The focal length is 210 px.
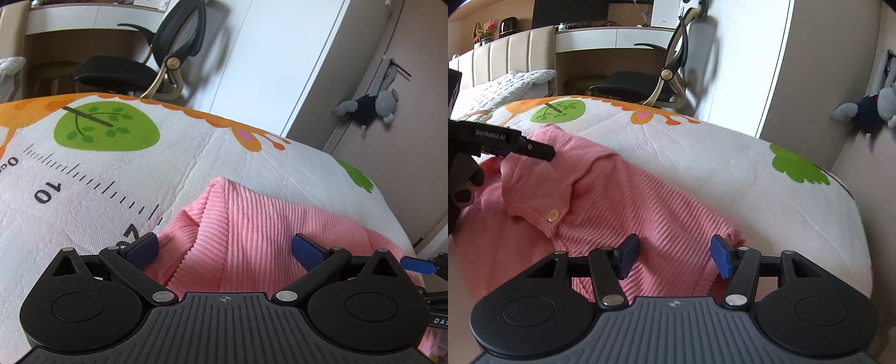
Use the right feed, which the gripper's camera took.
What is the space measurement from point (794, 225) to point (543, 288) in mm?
255

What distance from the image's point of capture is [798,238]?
20.8cm

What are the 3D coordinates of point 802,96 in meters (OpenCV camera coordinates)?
(0.421, -0.314, 0.545)

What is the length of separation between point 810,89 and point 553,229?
76.9 cm

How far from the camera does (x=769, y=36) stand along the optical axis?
46.4 centimetres

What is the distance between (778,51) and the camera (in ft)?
1.50

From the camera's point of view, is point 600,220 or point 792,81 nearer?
point 600,220

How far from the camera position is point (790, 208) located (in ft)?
0.80

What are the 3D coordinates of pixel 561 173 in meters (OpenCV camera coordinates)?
(-0.111, -0.017, 0.182)

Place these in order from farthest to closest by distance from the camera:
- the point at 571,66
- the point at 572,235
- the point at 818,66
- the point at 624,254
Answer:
the point at 571,66 > the point at 818,66 > the point at 572,235 > the point at 624,254

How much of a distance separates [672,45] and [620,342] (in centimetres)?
101.1

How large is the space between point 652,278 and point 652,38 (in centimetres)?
156.4

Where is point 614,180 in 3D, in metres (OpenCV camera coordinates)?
(-0.054, -0.009, 0.179)

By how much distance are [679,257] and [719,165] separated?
190 mm

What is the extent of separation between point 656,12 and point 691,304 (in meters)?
1.79

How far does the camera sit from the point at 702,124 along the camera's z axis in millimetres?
389

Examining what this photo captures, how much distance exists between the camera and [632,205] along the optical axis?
167 mm

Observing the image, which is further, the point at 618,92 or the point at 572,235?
the point at 618,92

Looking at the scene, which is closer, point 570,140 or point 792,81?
point 570,140

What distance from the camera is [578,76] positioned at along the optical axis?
156.0 cm

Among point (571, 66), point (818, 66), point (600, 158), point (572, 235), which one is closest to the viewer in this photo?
point (572, 235)

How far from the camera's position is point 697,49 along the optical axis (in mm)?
977

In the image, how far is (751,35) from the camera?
53.8 centimetres
